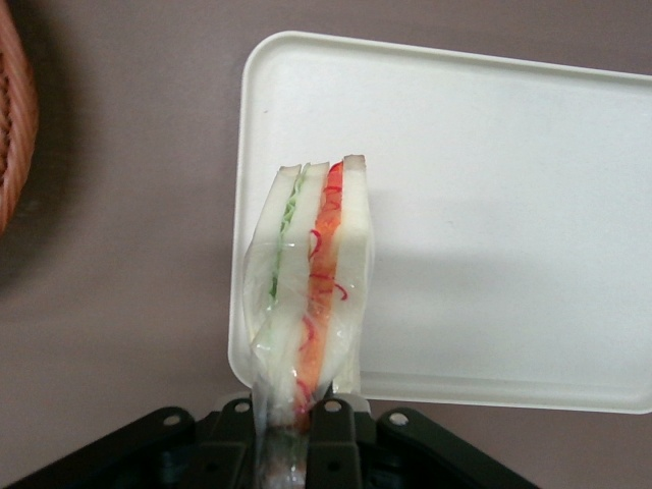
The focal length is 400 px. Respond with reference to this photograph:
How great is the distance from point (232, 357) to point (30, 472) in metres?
0.202

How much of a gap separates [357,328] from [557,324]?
0.852ft

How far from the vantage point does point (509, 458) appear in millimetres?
349

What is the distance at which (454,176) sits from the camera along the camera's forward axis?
0.298 m

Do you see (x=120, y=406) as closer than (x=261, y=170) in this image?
No

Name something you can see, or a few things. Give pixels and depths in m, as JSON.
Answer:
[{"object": "tray", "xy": [489, 235], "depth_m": 0.309}]

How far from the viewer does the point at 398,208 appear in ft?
0.985

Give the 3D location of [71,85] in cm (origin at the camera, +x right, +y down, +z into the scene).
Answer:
(-17.7, -11.4, 27.0)

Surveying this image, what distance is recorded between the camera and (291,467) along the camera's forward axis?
0.386ft

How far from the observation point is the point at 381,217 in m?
0.301

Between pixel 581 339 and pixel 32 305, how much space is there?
44.2 centimetres

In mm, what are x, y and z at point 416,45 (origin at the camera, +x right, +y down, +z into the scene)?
(62, -145, 279)

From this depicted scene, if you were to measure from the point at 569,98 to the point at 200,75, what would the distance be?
270mm

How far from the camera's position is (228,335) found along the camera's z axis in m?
0.310

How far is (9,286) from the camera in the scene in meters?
0.296

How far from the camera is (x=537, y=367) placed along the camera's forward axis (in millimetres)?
333

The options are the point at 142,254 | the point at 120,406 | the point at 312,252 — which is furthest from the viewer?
the point at 120,406

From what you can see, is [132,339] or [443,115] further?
[132,339]
